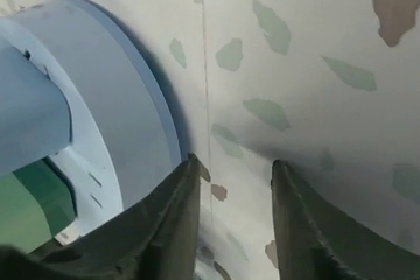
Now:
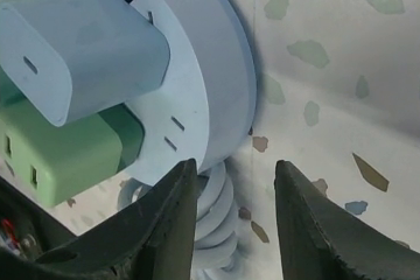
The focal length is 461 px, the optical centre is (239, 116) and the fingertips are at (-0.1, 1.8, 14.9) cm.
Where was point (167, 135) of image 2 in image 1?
[91, 191]
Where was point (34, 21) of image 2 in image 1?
out of view
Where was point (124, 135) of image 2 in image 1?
[42, 198]
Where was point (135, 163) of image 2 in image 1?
[77, 220]
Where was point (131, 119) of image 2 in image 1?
[52, 176]
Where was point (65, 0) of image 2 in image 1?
out of view
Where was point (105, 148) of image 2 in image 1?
[25, 214]
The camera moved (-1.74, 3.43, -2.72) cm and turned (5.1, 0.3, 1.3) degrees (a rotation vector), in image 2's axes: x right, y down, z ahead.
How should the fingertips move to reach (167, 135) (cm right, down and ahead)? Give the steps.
Match in image 1: (91, 191)
Lens distortion: small
Corrected for the turn = (91, 191) rotated by (-5.1, -0.3, -1.3) degrees = (88, 237)
Shift in y = 237 - 135 = 102 px
Pixels from centre = 237 - 116 = 121 px
Depth = (focal length * move down - pixels from centre * move ahead) / shift = (461 * 3.43 - 121 * (-2.72)) / 102 = (1581.23 - (-329.12)) / 102 = 1910.35 / 102 = 18.7 cm
Right of the camera = (x - centre x) * depth / focal length = (167 - 239) * 18.7 / 461 = -2.9 cm
Down from the camera = (y - centre y) * depth / focal length = (135 - 116) * 18.7 / 461 = 0.8 cm
From the fingertips = (right, down, depth) - fingertips = (-2.9, 0.8, 18.7) - (-0.1, 1.8, 14.9) = (-2.8, -1.0, 3.8) cm
Is that point where the fingertips would close? no
